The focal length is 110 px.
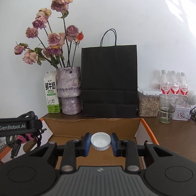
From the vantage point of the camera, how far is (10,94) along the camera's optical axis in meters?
0.789

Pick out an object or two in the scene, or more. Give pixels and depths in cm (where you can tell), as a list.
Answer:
- box [94, 124]: 33.7 cm
- white cap [100, 139]

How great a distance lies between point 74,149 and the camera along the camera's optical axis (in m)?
0.077

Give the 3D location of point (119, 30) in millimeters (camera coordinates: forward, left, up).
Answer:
(519, -109, 368)

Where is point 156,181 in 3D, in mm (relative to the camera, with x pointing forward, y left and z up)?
(38, -28, -40)

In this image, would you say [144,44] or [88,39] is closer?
[144,44]

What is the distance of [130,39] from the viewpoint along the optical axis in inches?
20.49

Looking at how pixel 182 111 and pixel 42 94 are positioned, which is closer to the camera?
pixel 182 111

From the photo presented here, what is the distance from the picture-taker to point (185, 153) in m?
0.218

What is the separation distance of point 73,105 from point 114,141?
0.480m

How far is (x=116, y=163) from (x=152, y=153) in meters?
0.209

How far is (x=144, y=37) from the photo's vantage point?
1.643ft

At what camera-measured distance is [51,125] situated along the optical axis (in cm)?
35.7

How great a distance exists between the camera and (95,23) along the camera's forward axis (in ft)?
1.742

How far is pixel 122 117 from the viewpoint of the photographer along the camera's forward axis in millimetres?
509

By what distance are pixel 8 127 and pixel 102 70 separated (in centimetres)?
43.8

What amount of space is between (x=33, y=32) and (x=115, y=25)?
16.77 inches

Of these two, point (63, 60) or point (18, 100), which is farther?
point (18, 100)
